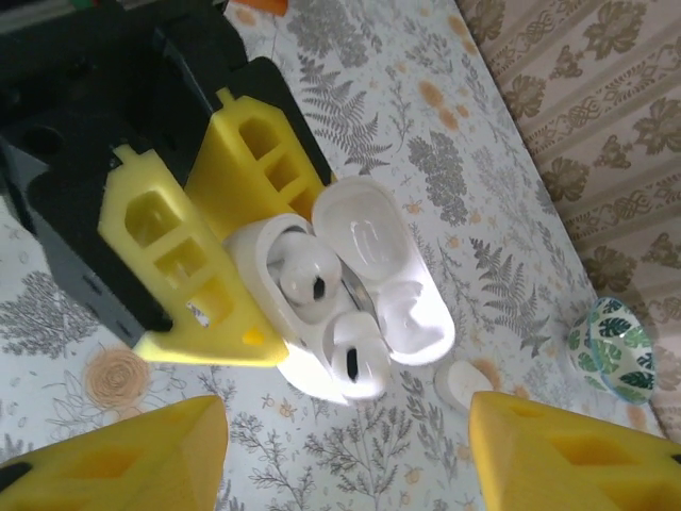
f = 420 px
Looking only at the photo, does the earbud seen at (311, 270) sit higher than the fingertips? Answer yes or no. Yes.
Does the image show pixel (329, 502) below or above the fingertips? Below.
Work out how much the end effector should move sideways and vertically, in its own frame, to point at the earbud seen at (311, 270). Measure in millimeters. Left: 9 millimeters, up: 28 millimeters.
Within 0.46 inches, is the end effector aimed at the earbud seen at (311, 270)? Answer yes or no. No.
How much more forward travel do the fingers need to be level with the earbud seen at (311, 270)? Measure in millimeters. 17 millimeters.
